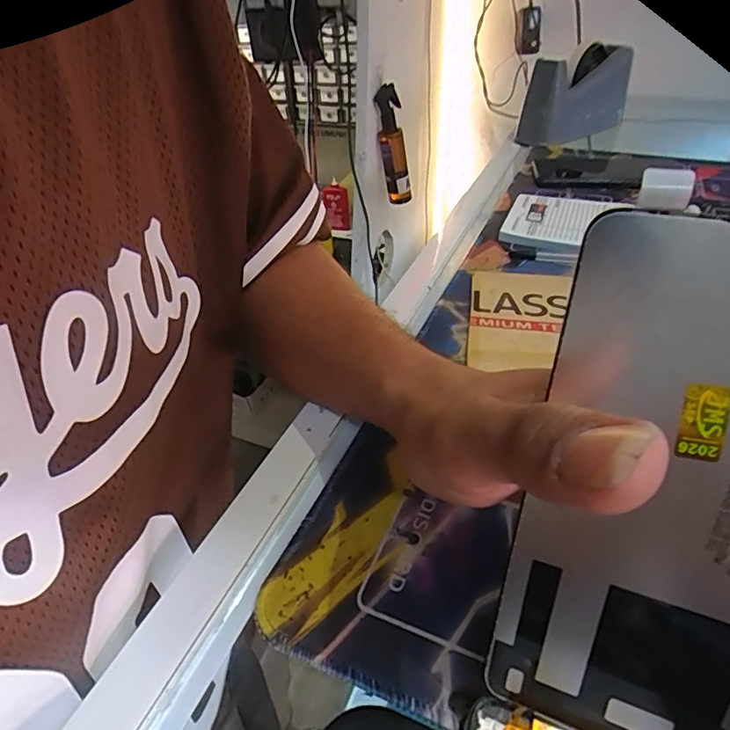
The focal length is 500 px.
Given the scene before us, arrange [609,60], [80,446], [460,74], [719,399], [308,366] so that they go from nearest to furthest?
[719,399] < [80,446] < [308,366] < [609,60] < [460,74]

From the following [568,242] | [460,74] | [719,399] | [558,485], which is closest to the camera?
[558,485]

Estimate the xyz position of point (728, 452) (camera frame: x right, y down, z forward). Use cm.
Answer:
(9.1, 2.2, 12.5)

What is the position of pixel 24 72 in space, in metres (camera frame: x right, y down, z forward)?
(-0.099, -0.085, 0.145)

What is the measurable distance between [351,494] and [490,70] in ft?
2.78

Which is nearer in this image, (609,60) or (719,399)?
(719,399)

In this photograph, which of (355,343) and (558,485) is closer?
(558,485)

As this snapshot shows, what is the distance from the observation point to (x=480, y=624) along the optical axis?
0.652 ft

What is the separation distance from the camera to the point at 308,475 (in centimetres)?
26.7

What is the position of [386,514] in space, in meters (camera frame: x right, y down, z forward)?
(0.010, 0.072, 0.240)

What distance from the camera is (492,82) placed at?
850 millimetres

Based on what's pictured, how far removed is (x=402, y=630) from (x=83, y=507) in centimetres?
12.9

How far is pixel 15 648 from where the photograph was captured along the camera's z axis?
17.6cm

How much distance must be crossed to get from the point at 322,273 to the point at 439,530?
0.17m

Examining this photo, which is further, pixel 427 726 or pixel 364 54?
pixel 364 54

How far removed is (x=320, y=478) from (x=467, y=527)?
8.1cm

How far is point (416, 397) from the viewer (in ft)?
0.61

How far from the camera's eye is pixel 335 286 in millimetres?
300

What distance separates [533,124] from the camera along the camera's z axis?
1.982ft

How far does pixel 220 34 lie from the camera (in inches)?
8.31

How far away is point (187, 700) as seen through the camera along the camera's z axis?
191 mm

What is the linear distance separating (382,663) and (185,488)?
0.13 meters
